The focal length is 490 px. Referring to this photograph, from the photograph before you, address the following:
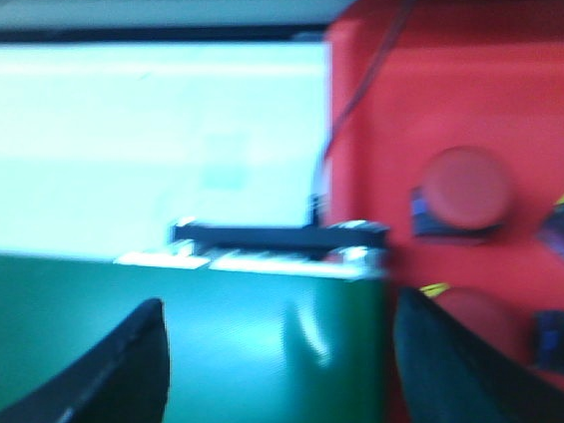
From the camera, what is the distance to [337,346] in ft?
0.696

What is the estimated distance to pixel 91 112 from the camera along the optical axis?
342 mm

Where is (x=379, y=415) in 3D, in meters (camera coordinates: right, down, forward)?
(0.040, 0.083, 0.206)

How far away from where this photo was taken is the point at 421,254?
28.2 cm

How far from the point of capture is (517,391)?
2.86 inches

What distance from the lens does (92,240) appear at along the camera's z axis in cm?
31.7

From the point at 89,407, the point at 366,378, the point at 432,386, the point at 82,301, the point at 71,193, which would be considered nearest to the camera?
the point at 89,407

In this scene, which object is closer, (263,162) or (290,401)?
(290,401)

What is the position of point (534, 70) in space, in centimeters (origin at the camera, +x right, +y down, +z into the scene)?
(15.2, -8.5, 29.9)

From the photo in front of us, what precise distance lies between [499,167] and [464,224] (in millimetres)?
29

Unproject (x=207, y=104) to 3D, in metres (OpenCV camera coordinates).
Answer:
(-0.051, -0.073, 0.330)

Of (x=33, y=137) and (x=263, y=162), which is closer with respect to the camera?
(x=263, y=162)

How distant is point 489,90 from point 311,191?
0.124m

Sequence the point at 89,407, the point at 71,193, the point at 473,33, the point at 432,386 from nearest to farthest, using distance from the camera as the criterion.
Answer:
the point at 89,407 → the point at 432,386 → the point at 473,33 → the point at 71,193

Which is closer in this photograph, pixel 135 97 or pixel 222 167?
pixel 222 167

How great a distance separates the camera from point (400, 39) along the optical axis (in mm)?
305

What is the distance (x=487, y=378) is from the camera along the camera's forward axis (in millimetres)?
77

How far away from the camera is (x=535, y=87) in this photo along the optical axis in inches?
11.67

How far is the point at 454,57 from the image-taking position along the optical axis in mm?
307

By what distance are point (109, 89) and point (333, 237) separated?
21.2 centimetres

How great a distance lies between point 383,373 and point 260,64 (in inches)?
8.44

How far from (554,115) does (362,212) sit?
127 millimetres

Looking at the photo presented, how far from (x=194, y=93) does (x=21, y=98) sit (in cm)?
13.0
